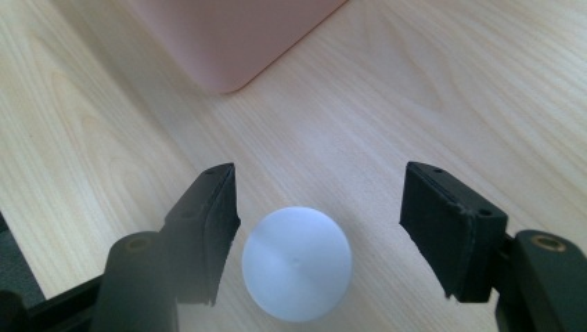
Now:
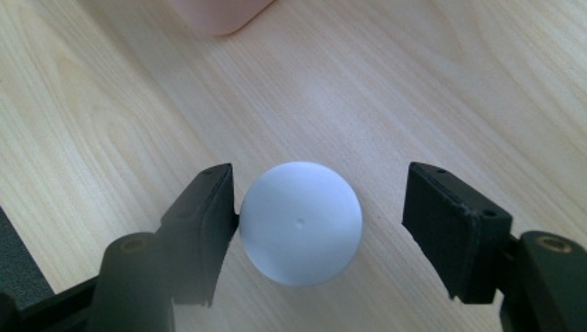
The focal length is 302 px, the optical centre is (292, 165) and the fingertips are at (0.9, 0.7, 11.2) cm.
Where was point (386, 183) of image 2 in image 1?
[379, 222]
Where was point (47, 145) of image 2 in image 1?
[68, 193]
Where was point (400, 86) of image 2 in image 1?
[387, 133]
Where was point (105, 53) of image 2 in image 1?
[124, 110]
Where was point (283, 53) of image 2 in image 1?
[281, 107]
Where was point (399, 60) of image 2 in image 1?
[385, 110]
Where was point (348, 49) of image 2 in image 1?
[339, 102]
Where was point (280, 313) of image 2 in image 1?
out of view
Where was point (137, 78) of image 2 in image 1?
[152, 131]
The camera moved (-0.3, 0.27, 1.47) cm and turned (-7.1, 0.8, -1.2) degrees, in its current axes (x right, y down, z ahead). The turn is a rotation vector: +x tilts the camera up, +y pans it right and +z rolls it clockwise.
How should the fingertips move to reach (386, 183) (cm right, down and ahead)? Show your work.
In image 1: (379, 222)
Lens distortion: small
Corrected for the turn = (379, 222) rotated by (7.1, -0.8, 1.2) degrees = (372, 186)
Parallax in x = 372 - 386 = -14 px
Pixels from centre = 372 - 292 = 80 px
Depth = (focal length * move right - pixels from centre * move ahead) / parallax = (302 * (-0.3) - 80 * 1.47) / (-14) = (-90.6 - 117.6) / (-14) = -208.2 / (-14) = 14.9 cm
Right of the camera = (x - centre x) * depth / focal length = (386 - 292) * 14.9 / 302 = 4.6 cm
Down from the camera = (y - centre y) * depth / focal length = (183 - 165) * 14.9 / 302 = 0.9 cm
From the fingertips = (right, down, depth) - fingertips = (4.6, 0.9, 14.9) - (0.9, 0.7, 11.2) = (3.7, 0.2, 3.7) cm
Between the fingers? no
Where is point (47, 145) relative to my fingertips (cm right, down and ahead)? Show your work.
In image 1: (68, 193)
Lens distortion: small
Corrected for the turn = (68, 193) rotated by (7.1, -0.8, 1.2) degrees = (62, 151)
Parallax in x = 62 - 47 = 15 px
Pixels from centre = 62 - 292 = -230 px
Depth = (focal length * move right - pixels from centre * move ahead) / parallax = (302 * (-0.3) - (-230) * 1.47) / 15 = (-90.6 - (-338.1)) / 15 = 247.5 / 15 = 16.5 cm
Right of the camera ~ -13.6 cm
Down from the camera ~ -1.1 cm
From the fingertips = (right, down, depth) - fingertips = (-13.6, -1.1, 16.5) - (0.9, 0.7, 11.2) = (-14.5, -1.8, 5.3) cm
Between the fingers? no
